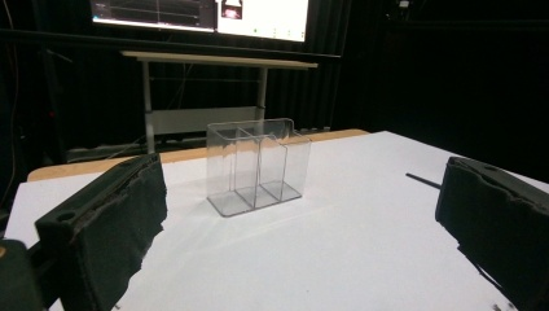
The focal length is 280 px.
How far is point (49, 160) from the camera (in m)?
1.510
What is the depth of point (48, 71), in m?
1.182
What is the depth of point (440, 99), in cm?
133.2
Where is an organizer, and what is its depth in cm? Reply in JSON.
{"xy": [258, 150], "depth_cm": 33.4}
